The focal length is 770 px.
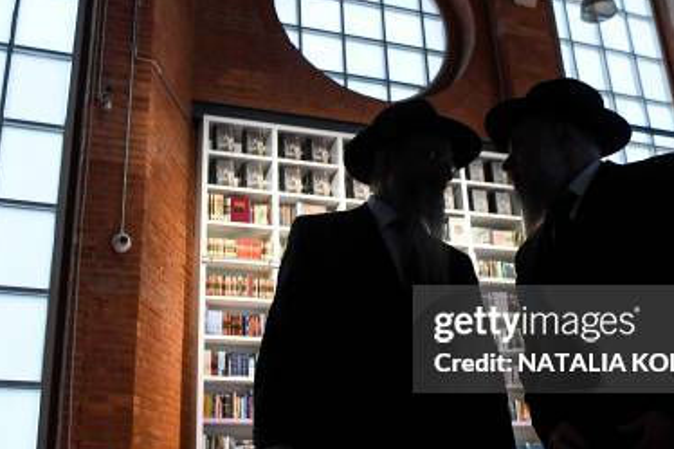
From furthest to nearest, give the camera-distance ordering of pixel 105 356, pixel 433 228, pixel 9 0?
pixel 9 0 > pixel 105 356 > pixel 433 228

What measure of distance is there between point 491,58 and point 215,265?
13.2 ft

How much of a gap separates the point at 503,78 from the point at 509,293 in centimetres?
250

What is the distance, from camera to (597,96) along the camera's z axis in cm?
170

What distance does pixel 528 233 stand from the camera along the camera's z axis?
177 centimetres

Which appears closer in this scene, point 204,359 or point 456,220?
point 204,359

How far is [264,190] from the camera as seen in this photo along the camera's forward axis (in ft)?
21.4

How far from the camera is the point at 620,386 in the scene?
1455mm

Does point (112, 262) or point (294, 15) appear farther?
point (294, 15)

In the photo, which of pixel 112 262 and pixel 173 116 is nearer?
pixel 112 262

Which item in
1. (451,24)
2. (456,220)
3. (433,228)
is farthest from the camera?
(451,24)

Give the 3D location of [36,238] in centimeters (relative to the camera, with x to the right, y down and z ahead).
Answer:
(-213, 10, 543)

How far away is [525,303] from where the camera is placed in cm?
168

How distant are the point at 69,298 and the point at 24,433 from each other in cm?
92

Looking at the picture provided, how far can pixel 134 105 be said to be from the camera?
5810mm

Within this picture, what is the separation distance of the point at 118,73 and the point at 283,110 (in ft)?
5.35

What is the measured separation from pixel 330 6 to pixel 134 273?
4.04 m

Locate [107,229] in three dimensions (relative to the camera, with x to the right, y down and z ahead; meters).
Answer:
(-1.63, 0.04, 5.43)

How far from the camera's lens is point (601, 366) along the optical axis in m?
1.53

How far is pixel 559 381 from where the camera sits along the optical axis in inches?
62.0

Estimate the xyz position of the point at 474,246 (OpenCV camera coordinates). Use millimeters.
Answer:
(1253, 195, 7079)

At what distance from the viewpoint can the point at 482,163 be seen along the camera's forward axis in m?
7.60

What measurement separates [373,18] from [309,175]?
231cm
